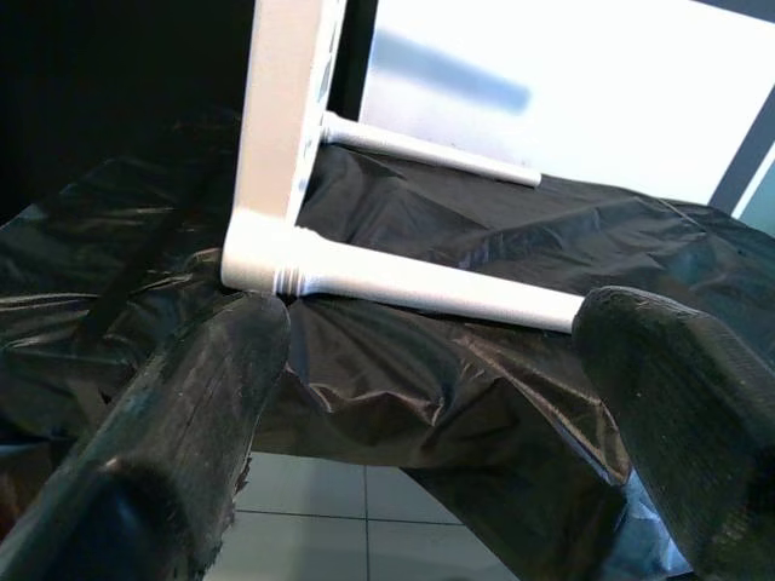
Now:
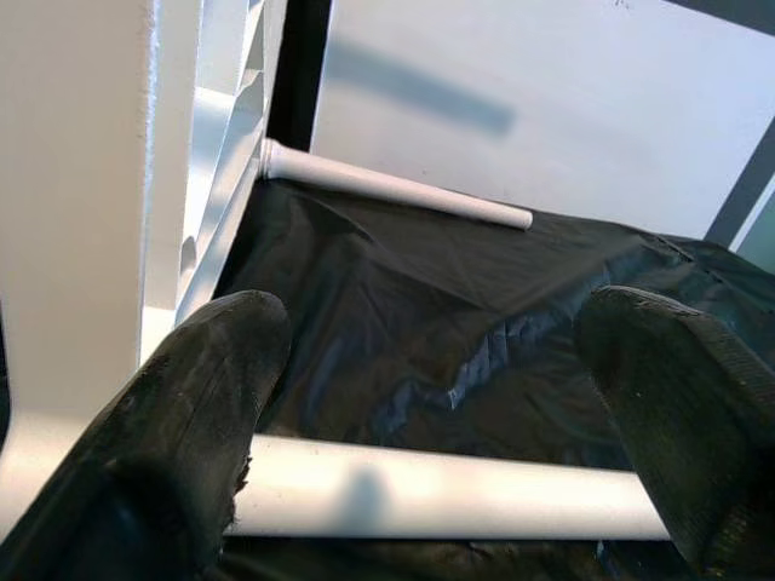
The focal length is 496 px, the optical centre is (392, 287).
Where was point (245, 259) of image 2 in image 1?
[317, 186]
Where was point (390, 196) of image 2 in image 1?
[423, 157]
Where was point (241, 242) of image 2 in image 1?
[314, 178]
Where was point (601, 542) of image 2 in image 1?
[545, 332]
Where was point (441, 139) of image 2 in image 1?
[468, 116]
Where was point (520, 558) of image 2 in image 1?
[491, 329]
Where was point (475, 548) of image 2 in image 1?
[464, 322]
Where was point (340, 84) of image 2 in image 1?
[385, 70]
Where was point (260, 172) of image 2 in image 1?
[322, 137]
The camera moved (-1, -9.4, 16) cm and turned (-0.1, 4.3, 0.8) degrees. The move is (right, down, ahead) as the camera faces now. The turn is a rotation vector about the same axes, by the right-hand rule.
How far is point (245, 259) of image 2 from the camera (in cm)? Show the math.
In image 1: (317, 186)
Lens distortion: small
Without the rotation = (317, 186) rotated by (0.1, -4.3, -0.8) degrees = (277, 185)
Shift in y = 185 − 259 = -74 px
Pixels from centre = 185 − 287 = -102 px
Depth = (focal length × move down − pixels from centre × move ahead) / shift = (496 × (-9.4) − (-102) × 16) / (-74) = (-4662.4 − (-1632)) / (-74) = -3030.4 / (-74) = 41.0 cm
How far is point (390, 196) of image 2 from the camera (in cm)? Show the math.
In image 1: (423, 157)
Lens distortion: small
Without the rotation = (423, 157) rotated by (0.1, -4.3, -0.8) degrees = (384, 156)
Shift in y = 156 − 196 = -40 px
Pixels from centre = 156 − 287 = -131 px
Depth = (focal length × move down − pixels from centre × move ahead) / shift = (496 × (-9.4) − (-131) × 16) / (-40) = (-4662.4 − (-2096)) / (-40) = -2566.4 / (-40) = 64.2 cm
